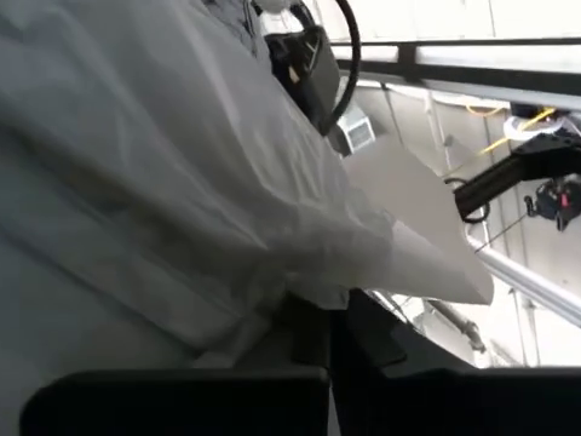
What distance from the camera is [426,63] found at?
161.2cm

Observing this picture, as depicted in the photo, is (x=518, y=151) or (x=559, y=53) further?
(x=559, y=53)

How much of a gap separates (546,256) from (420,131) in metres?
1.45

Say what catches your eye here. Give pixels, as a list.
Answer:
- bag [86,182]

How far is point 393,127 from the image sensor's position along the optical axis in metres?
3.94

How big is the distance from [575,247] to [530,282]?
0.37 metres

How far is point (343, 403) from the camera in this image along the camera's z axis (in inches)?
3.29

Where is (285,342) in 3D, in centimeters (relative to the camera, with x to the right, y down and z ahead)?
(-0.1, 2.1, 6.6)

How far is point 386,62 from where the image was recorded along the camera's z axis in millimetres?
1885

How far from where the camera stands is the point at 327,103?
0.735 ft

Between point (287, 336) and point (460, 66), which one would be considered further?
point (460, 66)

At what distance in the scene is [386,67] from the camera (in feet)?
6.23

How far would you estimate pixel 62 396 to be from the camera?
0.115 ft

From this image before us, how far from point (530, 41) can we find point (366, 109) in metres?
3.20

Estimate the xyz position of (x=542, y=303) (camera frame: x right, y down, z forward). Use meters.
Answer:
(1.741, 0.589, 2.664)

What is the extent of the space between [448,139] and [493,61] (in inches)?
80.37

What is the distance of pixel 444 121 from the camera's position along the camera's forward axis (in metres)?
3.16

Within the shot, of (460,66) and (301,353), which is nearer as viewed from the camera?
(301,353)
